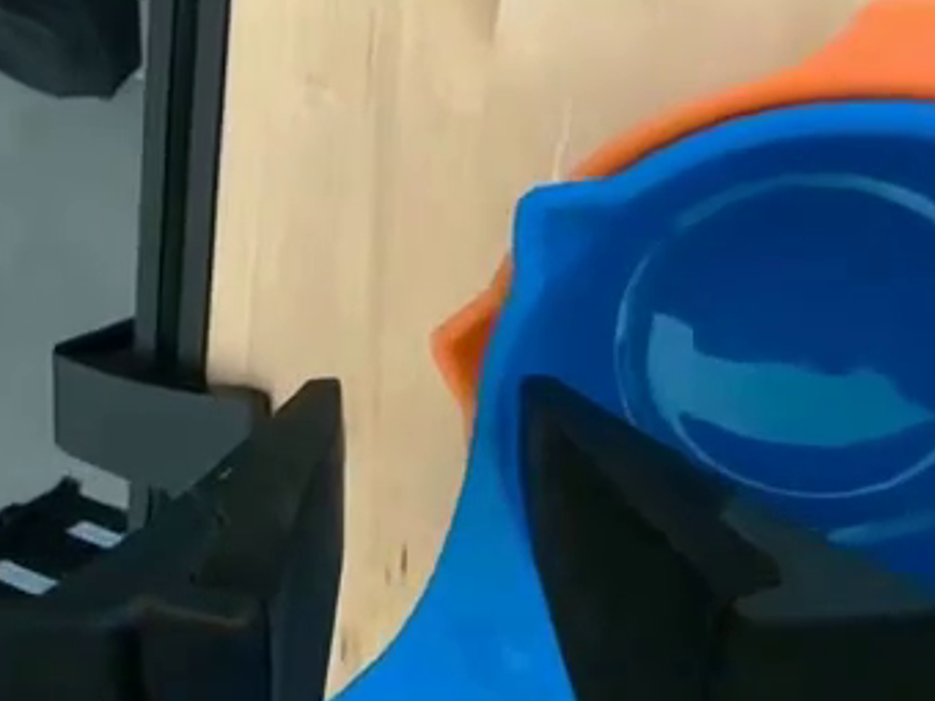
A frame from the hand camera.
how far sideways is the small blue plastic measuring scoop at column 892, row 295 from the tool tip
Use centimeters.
6.7 right
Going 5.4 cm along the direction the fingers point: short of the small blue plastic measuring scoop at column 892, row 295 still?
Nope
